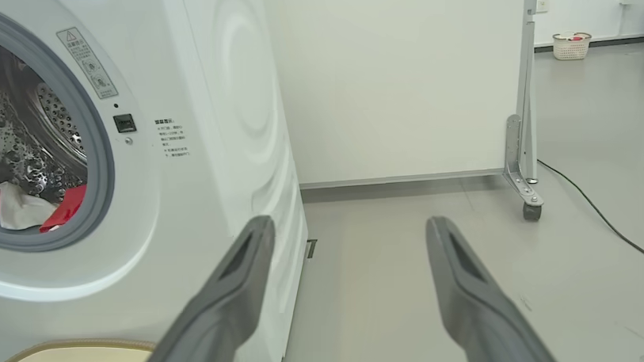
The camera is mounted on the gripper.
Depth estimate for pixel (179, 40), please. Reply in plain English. Roughly 0.440 metres.
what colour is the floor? the floor is grey.
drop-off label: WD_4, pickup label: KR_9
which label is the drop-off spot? the drop-off label is WD_4.
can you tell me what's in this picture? a gripper's two grey fingers point into a room with an open white front-loading washer holding some red and white cloth, a large white board on a wheeled stand, and a small basket by the far wall.
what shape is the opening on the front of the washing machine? it's round.
